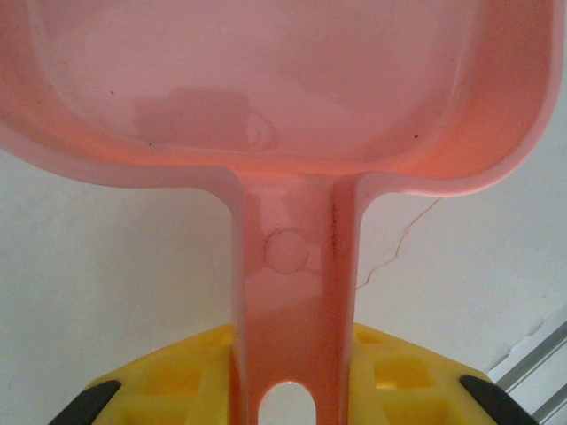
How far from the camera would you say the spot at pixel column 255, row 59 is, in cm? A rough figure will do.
That's 10 cm.
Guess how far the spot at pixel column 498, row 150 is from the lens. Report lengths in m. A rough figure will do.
Somewhere near 0.09 m.
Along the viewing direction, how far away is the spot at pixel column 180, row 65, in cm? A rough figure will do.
10 cm from the camera.
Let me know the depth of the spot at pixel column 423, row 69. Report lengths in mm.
The camera is 114 mm from the spot at pixel column 423, row 69.
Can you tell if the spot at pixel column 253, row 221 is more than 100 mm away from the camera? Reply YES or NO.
NO
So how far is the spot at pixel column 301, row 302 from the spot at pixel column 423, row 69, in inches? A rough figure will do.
About 3 in, straight-line.
